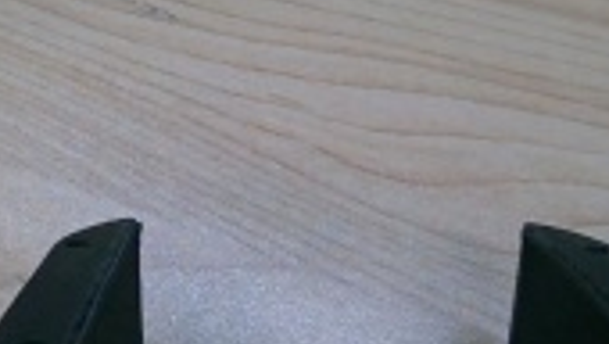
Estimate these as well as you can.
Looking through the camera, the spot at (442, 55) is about 6 in away.
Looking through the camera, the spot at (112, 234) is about 3 in away.
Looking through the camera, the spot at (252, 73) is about 6 in away.
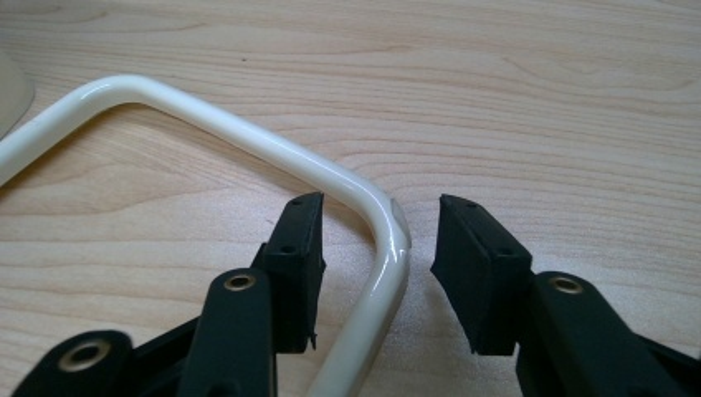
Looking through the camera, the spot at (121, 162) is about 6 in away.
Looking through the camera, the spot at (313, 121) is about 6 in away.
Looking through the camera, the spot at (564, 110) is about 6 in away.
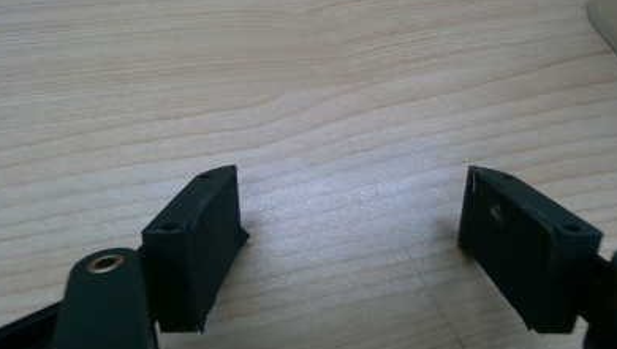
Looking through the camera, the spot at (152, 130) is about 5 in away.
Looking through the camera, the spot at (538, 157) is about 5 in away.
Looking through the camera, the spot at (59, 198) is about 5 in away.
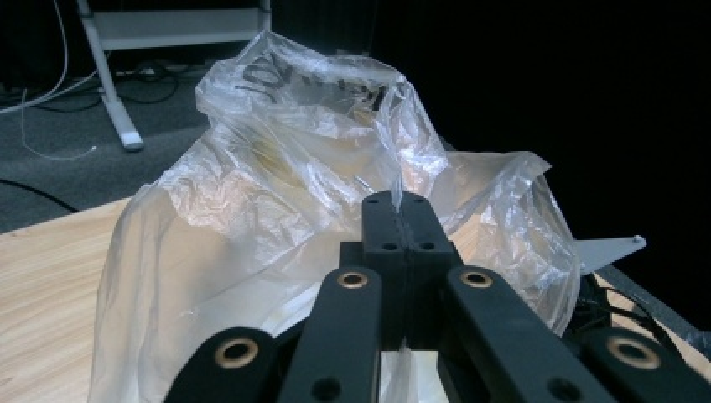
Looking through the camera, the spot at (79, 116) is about 61 in away.
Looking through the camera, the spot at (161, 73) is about 75 in away.
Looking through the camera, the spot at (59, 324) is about 14 in away.
